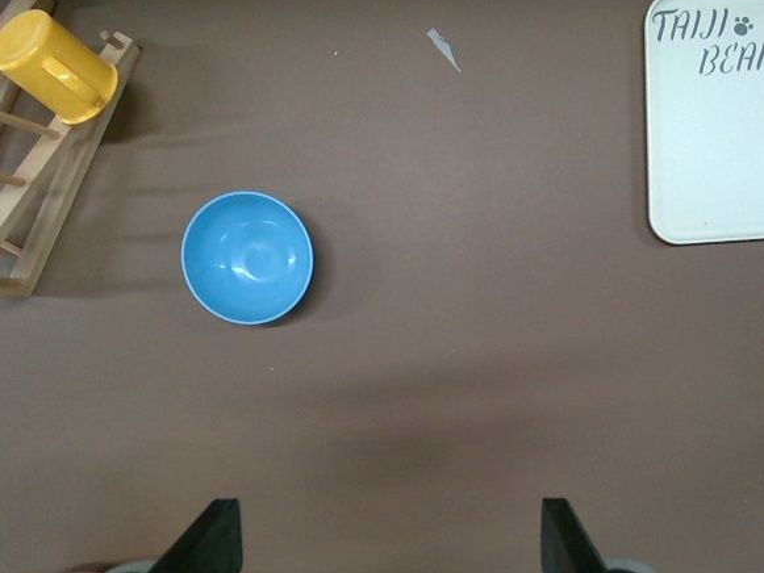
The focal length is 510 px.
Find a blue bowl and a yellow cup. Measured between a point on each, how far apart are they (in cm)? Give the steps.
Blue bowl: at (246, 249), depth ≈ 54.8 cm
Yellow cup: at (45, 61), depth ≈ 44.5 cm
Gap across the image ≈ 20.7 cm
Depth gap = 54.8 − 44.5 = 10.3 cm
Straight-line distance = √(gap across the image² + depth gap²) = √(20.7² + 10.3²) = 23.1 cm
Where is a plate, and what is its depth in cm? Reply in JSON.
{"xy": [743, 68], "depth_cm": 53.9}
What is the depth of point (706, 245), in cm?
55.8
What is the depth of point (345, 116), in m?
0.546
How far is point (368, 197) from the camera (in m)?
0.555
